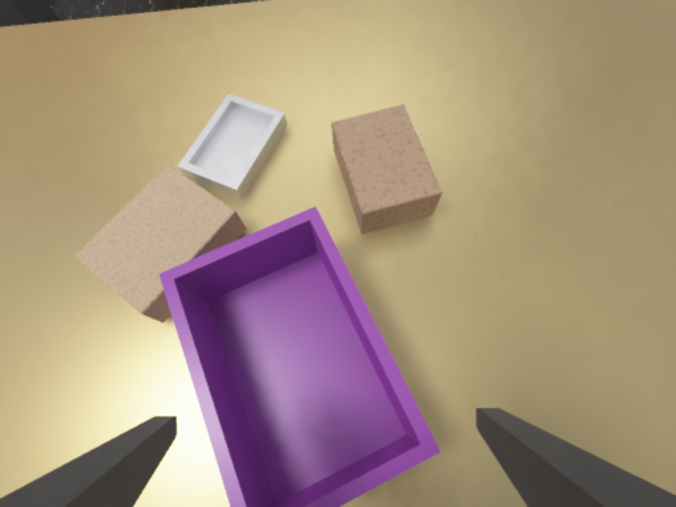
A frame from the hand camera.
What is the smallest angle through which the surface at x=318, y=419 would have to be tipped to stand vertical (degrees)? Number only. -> 90
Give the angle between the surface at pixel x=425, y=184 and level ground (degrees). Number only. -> 0
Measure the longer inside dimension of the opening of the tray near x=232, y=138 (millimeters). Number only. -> 66
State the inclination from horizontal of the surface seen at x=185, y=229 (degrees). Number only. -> 0
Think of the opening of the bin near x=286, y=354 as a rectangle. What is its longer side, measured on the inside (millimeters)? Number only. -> 129
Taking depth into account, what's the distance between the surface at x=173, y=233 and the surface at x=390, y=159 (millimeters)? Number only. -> 155
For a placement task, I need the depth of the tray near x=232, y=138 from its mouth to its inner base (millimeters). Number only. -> 8
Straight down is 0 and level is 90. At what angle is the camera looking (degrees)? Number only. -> 21
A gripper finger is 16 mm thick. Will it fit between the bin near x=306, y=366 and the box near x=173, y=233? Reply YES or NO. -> NO
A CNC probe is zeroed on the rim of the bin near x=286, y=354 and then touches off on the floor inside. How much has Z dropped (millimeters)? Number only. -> 52
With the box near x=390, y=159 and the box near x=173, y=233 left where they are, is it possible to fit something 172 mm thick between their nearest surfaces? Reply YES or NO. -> NO
